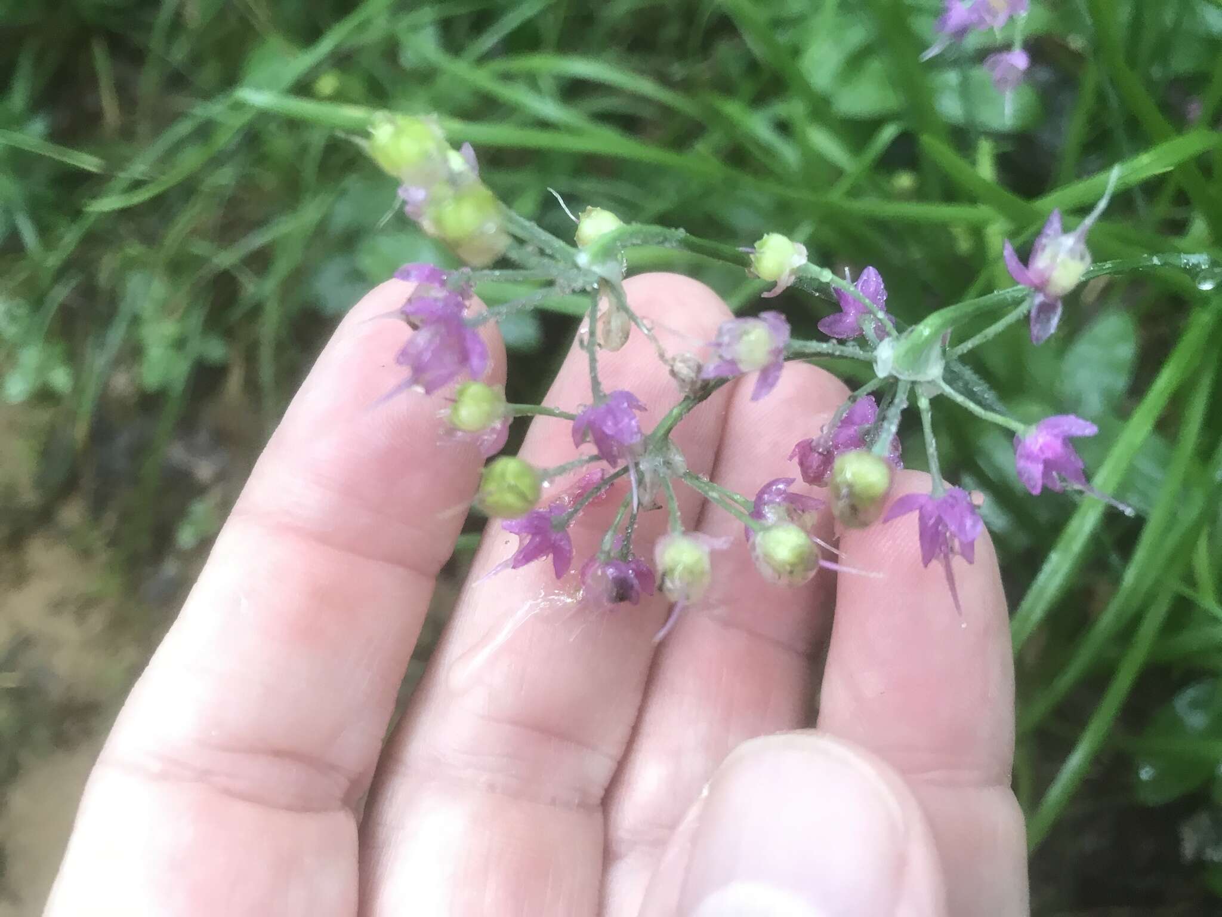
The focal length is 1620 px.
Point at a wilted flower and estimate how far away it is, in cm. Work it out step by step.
Pixel: (1054, 265)
Endpoints: (1031, 342), (1113, 170)
Size in pixels = √((1113 - 1031)² + (342 - 170)²) = 191 px
True size ≈ 1.6 cm
Distance from the camera = focal length · true size / size in pixels = 1620 · 1.6 / 191 = 13.6 cm
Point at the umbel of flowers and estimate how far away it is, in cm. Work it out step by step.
Pixel: (697, 373)
Endpoints: (410, 337), (1088, 434)
Size in pixels = √((1088 - 410)² + (434 - 337)²) = 685 px
True size ≈ 6.1 cm
Distance from the camera = focal length · true size / size in pixels = 1620 · 6.1 / 685 = 14.4 cm
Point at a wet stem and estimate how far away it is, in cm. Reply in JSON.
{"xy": [930, 443], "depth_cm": 13.8}
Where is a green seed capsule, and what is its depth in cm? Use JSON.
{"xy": [859, 487], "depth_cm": 13.8}
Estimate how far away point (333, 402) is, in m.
0.184
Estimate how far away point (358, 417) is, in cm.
18.3
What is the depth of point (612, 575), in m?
0.159
